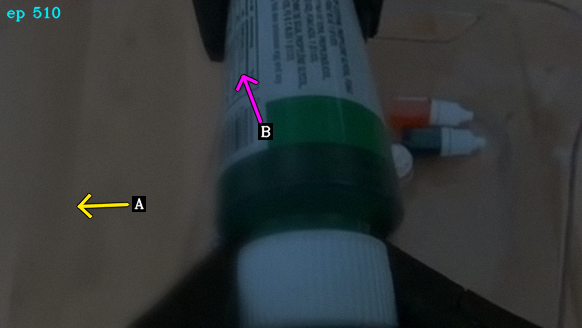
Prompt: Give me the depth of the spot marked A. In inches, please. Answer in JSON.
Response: {"value_in": 13.6}

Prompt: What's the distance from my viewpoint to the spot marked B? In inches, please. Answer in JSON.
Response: {"value_in": 3.6}

